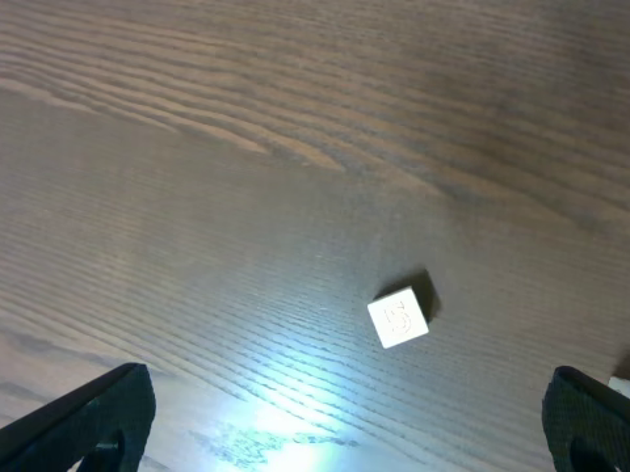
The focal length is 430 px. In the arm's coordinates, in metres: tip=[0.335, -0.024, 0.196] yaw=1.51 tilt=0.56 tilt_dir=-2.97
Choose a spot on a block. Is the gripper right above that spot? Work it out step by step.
Block: at (398, 316)
Where the gripper would land: (382, 315)
Offset right in the picture: about 0.009 m
Offset up in the picture: about 0.000 m
Picture right, in the arm's axes = (cos(yaw), sin(yaw)) = (cos(1.51), sin(1.51)) = (0.061, 0.998)
Picture up, in the arm's axes = (-sin(yaw), cos(yaw)) = (-0.998, 0.061)
Move = offset right * picture right + offset up * picture up = 0.009 * (0.061, 0.998) + 0.000 * (-0.998, 0.061) = (0.001, 0.009) m
New position = tip + move = (0.335, -0.024) + (0.001, 0.009) = (0.336, -0.015) m
Length of the move = sqrt(0.001^2 + 0.009^2) = 0.009 m
Lined up (within 0.02 m)? 0.009 < 0.02, so yes
